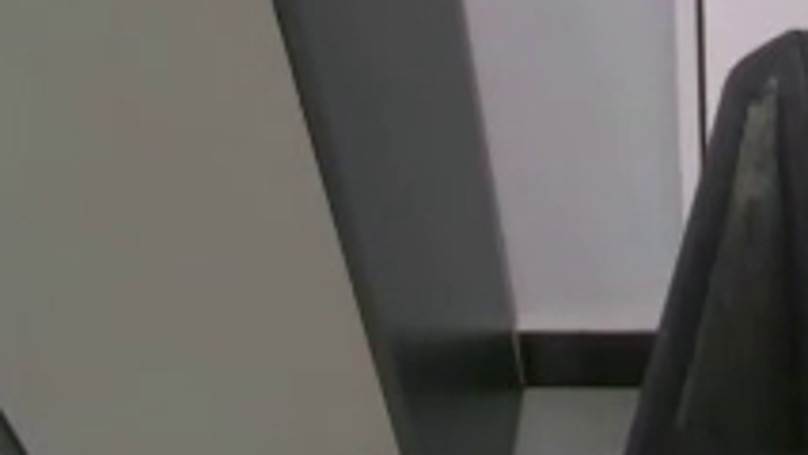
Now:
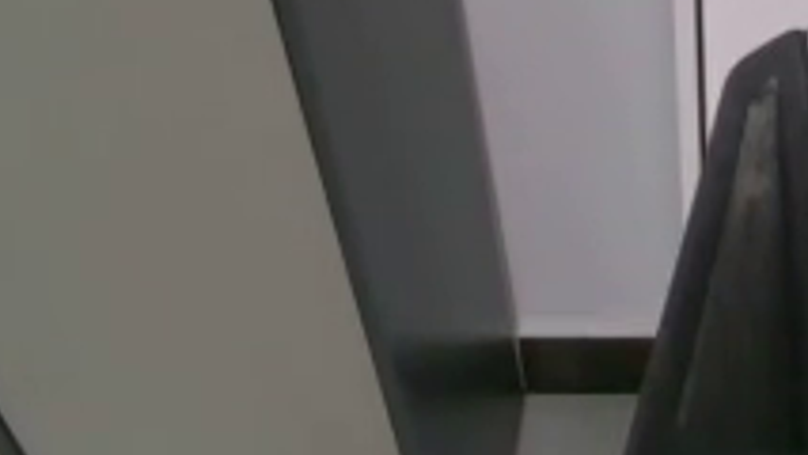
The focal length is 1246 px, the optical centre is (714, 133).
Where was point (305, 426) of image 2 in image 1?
[304, 421]
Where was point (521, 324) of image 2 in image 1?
[520, 318]
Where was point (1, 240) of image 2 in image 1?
[0, 235]
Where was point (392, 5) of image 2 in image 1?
[391, 0]
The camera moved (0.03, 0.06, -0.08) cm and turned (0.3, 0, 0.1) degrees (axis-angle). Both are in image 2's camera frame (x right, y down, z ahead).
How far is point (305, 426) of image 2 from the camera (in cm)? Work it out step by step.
Same point in image 1: (304, 421)
Lens distortion: small
Corrected for the turn = (304, 421) rotated by (-0.3, 0, -0.1) degrees = (304, 429)
Parallax in y = 429 - 426 = 3 px, too small to triangulate
Depth ~ 81.2 cm
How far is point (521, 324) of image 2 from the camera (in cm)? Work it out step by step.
Same point in image 1: (520, 318)
Lens distortion: small
Corrected for the turn = (520, 318) rotated by (-0.3, 0, -0.1) degrees = (520, 325)
Parallax in x = 520 - 521 = -1 px, too small to triangulate
Depth ~ 118.9 cm
